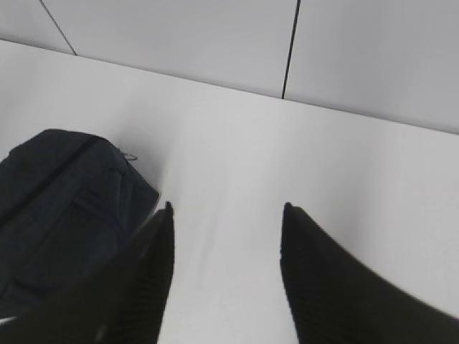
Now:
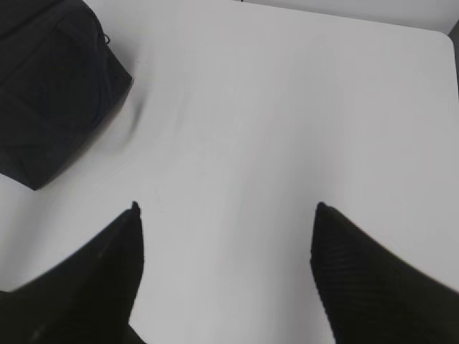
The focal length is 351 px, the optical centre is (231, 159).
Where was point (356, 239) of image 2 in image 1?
on the gripper
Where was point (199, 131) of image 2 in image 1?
[227, 268]
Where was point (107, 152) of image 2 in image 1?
hidden
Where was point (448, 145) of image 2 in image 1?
out of view
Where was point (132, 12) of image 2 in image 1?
[163, 111]
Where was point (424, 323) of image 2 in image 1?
on the gripper
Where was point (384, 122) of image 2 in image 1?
[440, 271]
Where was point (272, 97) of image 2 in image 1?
hidden
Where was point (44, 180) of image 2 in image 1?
hidden
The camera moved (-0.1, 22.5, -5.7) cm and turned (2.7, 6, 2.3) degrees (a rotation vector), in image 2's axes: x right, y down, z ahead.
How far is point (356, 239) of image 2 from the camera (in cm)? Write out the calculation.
In image 1: it moves with the camera, so can't triangulate
Depth ≈ 9.5 cm
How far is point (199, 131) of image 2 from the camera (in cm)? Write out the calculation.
In image 1: (227, 268)
Lens distortion: small
Without the rotation = (227, 268) rotated by (-2.7, -6, -2.3) degrees = (195, 288)
Disparity in y = 288 - 131 = 157 px
Pixels from centre = 288 - 159 = 129 px
Depth = (focal length · move down - pixels from centre · move ahead) / disparity = (351 · 22.5 - 129 · (-5.7)) / 157 = (7897.5 - (-735.3)) / 157 = 8632.8 / 157 = 55.0 cm
